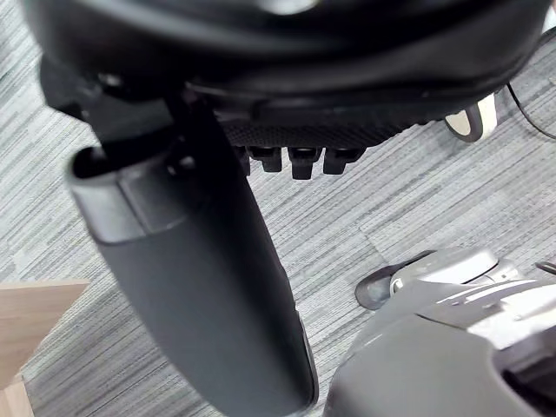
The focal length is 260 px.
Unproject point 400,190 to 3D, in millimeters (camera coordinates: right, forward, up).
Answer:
(258, 571, 41)

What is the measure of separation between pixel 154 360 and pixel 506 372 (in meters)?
0.808

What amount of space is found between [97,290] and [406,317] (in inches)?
34.64

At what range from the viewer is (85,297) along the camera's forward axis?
770 millimetres

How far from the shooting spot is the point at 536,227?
0.504 metres

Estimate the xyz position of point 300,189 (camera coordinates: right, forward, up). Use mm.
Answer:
(43, 630, 47)

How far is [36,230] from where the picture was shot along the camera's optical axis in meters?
0.851

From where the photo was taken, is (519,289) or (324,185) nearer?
(519,289)

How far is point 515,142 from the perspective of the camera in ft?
1.730

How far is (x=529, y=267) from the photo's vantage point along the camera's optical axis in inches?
19.67

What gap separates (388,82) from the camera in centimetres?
5.2

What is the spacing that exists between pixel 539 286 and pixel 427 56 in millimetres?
130

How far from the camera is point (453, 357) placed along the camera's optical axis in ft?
0.285

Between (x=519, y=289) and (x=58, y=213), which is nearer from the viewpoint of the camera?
(x=519, y=289)

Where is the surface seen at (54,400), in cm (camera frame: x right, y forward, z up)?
(-68.2, 76.6, -57.6)

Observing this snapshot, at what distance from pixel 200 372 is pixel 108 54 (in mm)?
67

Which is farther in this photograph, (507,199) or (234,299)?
(507,199)

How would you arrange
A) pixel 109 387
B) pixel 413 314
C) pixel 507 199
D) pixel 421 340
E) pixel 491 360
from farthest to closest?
1. pixel 109 387
2. pixel 507 199
3. pixel 413 314
4. pixel 421 340
5. pixel 491 360

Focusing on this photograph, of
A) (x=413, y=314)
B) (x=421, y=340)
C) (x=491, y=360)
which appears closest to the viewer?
(x=491, y=360)

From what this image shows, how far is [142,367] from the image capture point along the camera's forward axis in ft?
2.275

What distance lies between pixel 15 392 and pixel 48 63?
3.934 feet

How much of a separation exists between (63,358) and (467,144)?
47.41 inches

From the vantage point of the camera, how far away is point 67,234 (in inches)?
31.92
